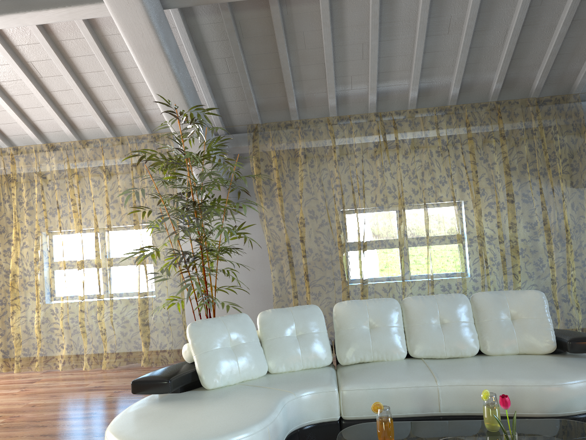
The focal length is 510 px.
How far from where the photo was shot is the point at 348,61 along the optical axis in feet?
16.3

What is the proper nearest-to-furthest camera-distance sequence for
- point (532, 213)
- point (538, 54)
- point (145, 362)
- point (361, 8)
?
point (361, 8)
point (538, 54)
point (532, 213)
point (145, 362)

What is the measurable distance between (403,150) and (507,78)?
5.85 metres

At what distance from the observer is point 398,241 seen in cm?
1109

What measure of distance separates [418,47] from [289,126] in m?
7.39

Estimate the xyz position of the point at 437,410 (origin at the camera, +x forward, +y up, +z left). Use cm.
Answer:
(296, -111, -84)

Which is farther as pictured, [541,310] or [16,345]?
[16,345]

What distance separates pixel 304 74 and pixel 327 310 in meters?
6.67

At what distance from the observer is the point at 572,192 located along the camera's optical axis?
34.1ft

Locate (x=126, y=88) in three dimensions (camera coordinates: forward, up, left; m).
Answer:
(5.23, 1.35, 1.72)

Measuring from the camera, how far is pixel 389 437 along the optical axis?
87.9 inches

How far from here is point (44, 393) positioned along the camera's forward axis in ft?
15.6

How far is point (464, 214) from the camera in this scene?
10662 mm

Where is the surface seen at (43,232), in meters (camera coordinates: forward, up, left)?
(13.95, -0.35, 6.87)

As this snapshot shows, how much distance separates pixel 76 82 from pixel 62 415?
10.2 ft

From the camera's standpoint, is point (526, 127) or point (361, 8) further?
point (526, 127)

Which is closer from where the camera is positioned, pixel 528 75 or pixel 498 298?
pixel 498 298

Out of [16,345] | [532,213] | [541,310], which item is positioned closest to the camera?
[541,310]

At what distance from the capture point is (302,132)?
1175 cm

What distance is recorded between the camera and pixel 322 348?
3450 mm

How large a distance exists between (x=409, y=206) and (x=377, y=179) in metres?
0.99

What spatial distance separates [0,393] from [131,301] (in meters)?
8.39

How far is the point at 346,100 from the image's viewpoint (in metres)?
5.47
